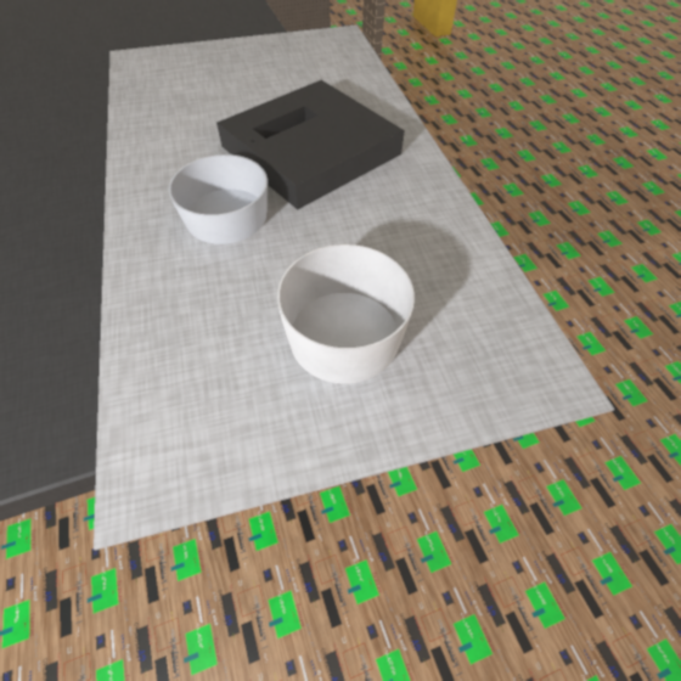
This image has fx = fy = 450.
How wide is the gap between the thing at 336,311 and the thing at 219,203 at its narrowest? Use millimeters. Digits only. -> 88
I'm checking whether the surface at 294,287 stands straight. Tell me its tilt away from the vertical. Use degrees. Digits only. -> 5
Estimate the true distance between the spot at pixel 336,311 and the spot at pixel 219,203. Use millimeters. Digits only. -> 172
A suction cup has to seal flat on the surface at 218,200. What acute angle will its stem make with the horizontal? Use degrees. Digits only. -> 90
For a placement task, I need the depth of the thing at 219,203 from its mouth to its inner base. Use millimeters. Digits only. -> 33
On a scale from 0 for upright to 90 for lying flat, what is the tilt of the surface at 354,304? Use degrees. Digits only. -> 90
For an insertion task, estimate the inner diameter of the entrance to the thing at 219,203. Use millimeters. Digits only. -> 82
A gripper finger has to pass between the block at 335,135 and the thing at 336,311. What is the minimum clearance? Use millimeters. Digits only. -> 107
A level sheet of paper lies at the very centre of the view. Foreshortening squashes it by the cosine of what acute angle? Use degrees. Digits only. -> 34
